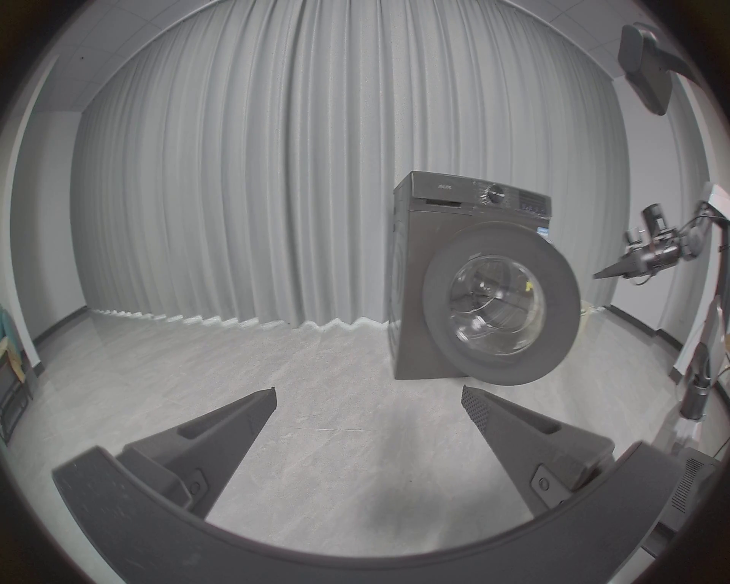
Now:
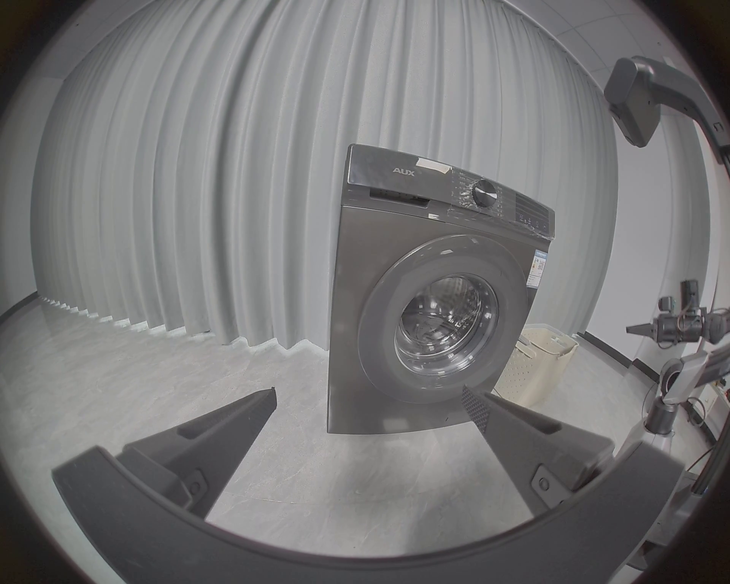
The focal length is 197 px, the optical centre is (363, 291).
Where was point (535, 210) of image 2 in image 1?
[534, 199]
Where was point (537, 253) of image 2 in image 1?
[539, 230]
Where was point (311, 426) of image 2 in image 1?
[381, 376]
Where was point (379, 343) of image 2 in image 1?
[436, 297]
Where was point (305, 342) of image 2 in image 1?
[363, 319]
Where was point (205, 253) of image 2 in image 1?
[280, 251]
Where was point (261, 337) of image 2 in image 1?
[327, 317]
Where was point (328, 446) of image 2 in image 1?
[397, 390]
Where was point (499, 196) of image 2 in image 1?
[505, 194]
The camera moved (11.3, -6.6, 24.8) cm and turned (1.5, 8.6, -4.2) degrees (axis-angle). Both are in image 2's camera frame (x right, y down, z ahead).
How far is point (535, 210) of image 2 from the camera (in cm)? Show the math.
Same point in image 1: (534, 199)
Lens distortion: too large to triangulate
Depth by eye ~ 39.0 cm
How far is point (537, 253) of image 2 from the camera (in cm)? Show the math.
Same point in image 1: (539, 230)
Lens distortion: too large to triangulate
Depth by eye ~ 43.1 cm
